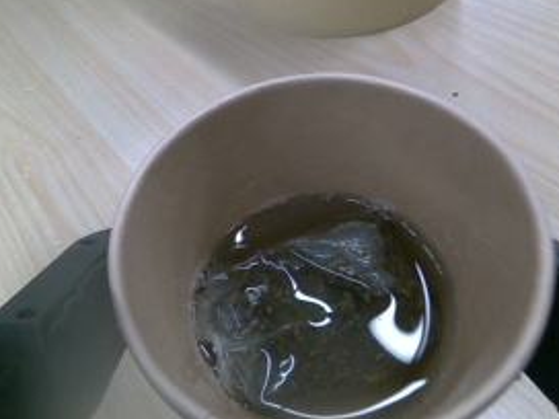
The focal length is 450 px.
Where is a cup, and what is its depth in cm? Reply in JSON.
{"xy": [319, 134], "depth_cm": 9.1}
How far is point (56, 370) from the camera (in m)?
0.07
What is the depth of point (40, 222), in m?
0.19
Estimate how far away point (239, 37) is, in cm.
24.0
